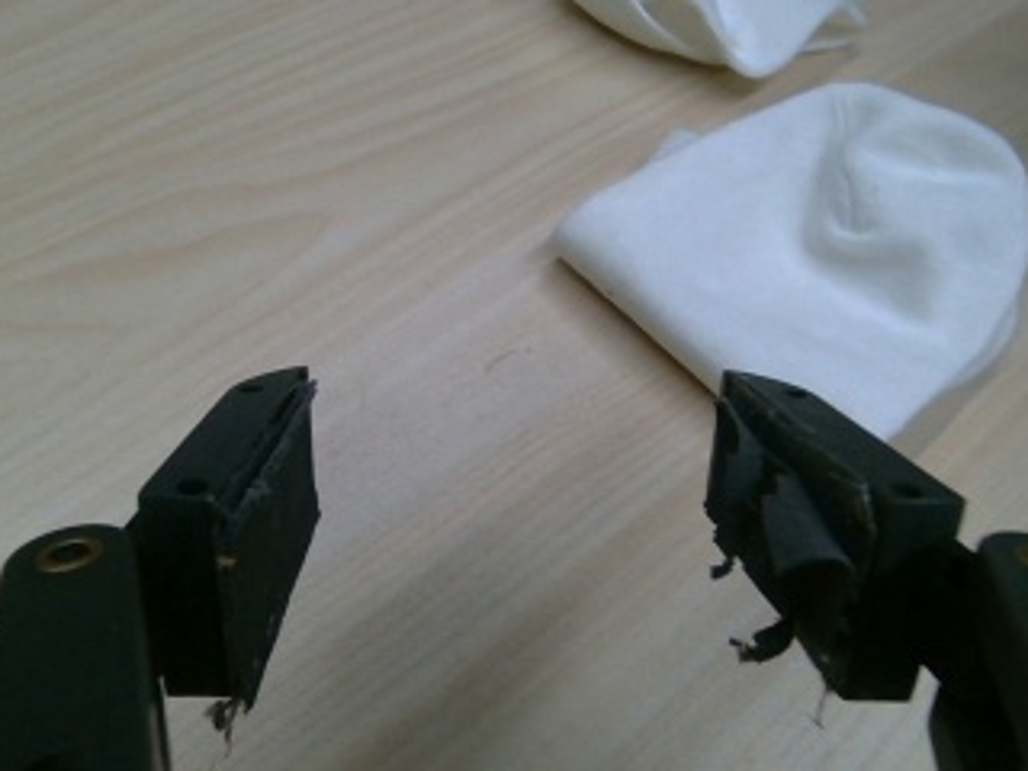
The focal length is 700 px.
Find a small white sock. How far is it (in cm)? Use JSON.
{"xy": [807, 248], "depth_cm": 16.4}
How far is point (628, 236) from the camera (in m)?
0.160
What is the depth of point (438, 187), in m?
0.187
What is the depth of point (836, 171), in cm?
16.5
